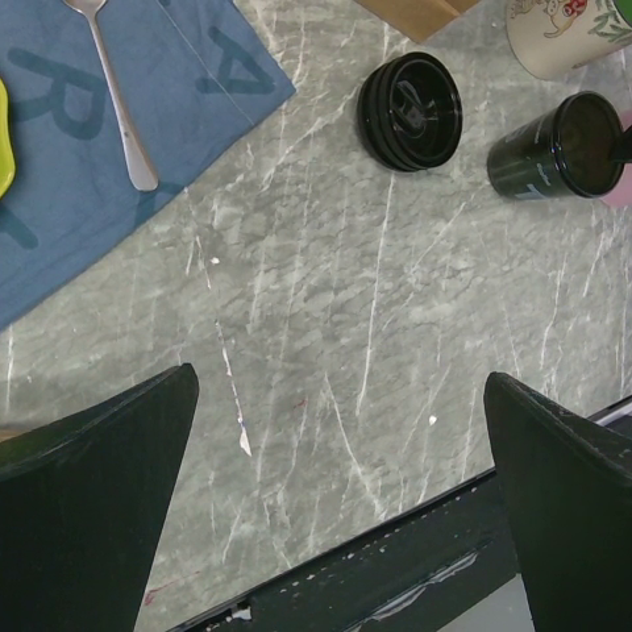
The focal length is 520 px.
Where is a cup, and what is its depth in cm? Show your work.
Pixel: (554, 157)
Edges: (492, 149), (614, 143)
Apparent size = sqrt((614 - 492)^2 + (149 - 143)^2) = 122 px
Real size ≈ 10.8 cm
Depth = focal length * real size / apparent size = 520 * 10.8 / 122 = 46.0 cm
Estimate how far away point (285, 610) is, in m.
0.42
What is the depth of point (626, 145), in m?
0.43
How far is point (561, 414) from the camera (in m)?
0.11
